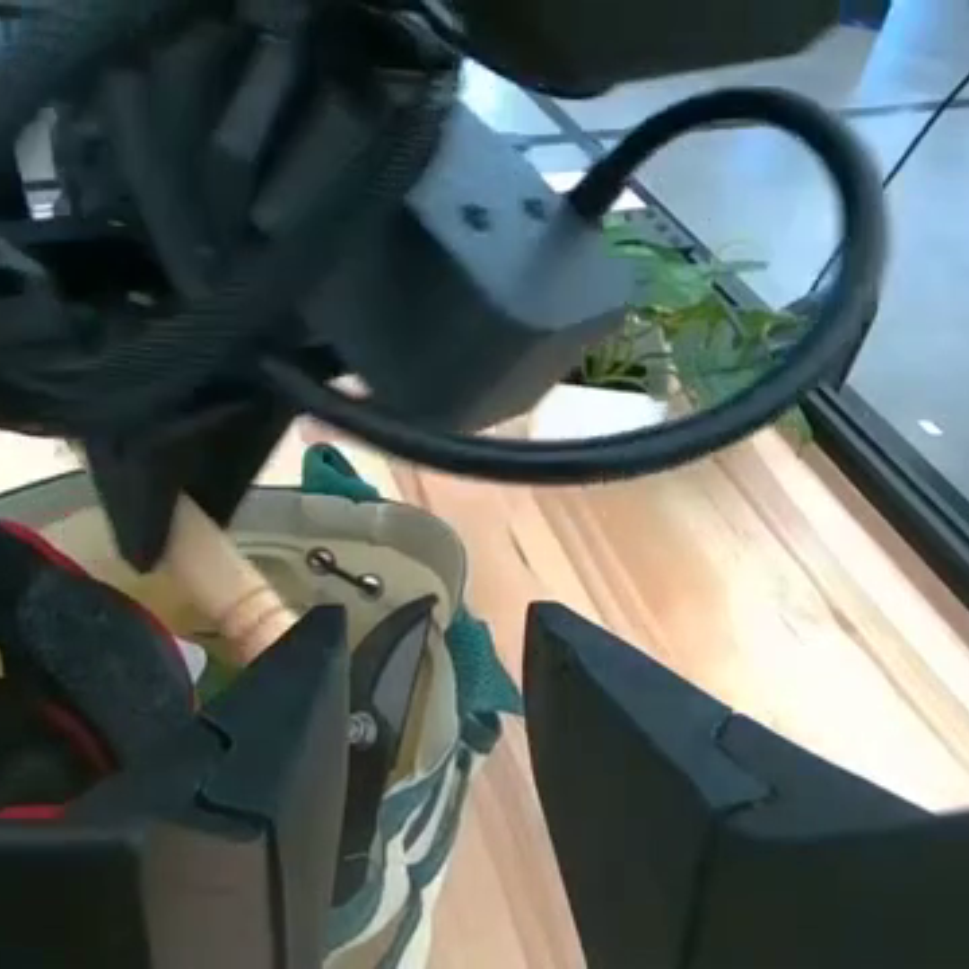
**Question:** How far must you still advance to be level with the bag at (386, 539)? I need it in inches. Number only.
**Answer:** 6.4

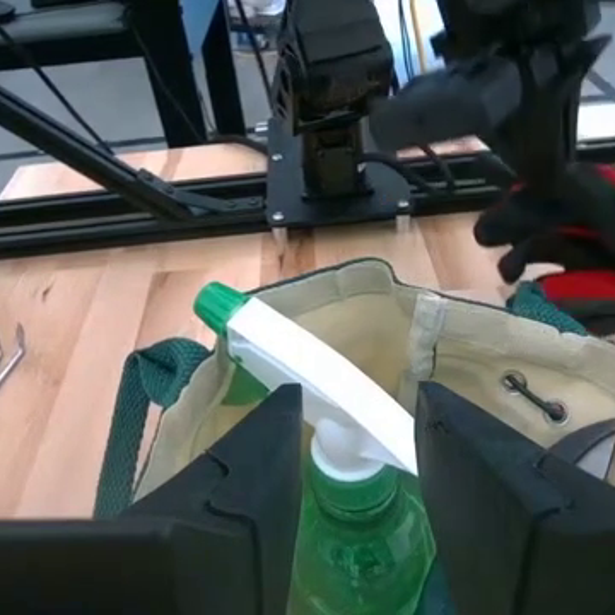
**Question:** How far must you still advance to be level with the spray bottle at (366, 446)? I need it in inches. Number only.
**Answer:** 1.7

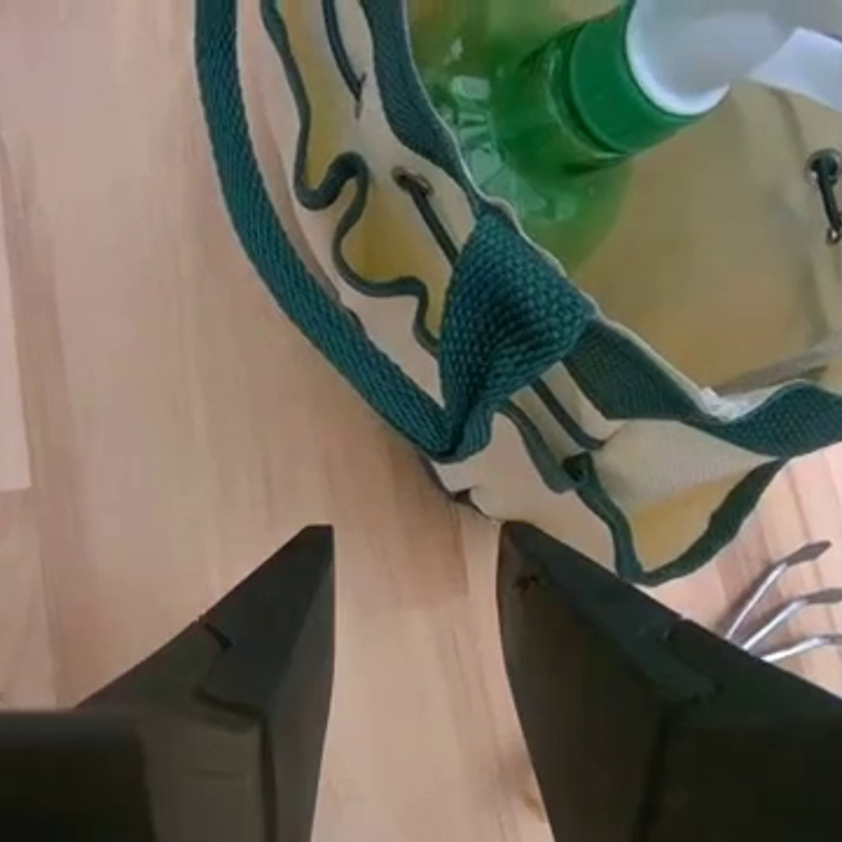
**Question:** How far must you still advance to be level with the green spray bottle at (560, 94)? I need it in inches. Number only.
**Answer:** 5.6

